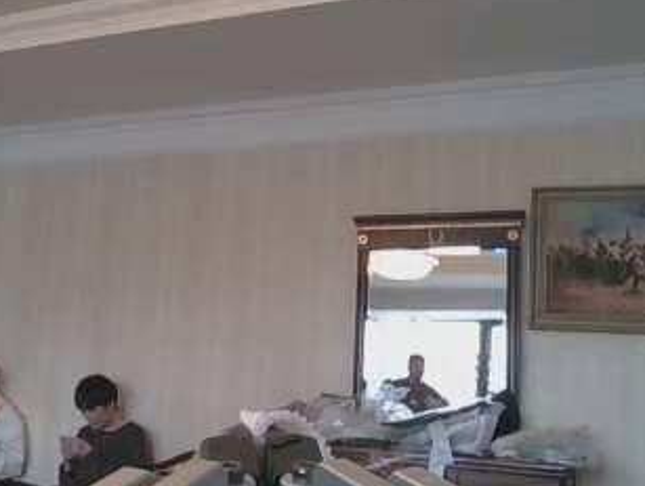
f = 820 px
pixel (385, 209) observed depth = 391.8 centimeters
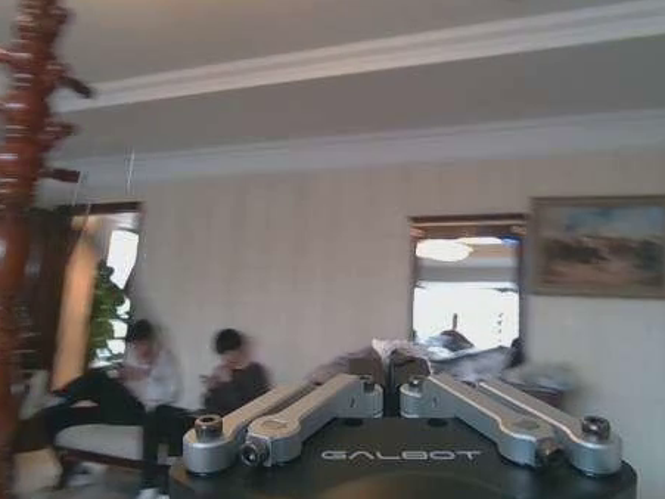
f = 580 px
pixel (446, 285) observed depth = 370.7 centimeters
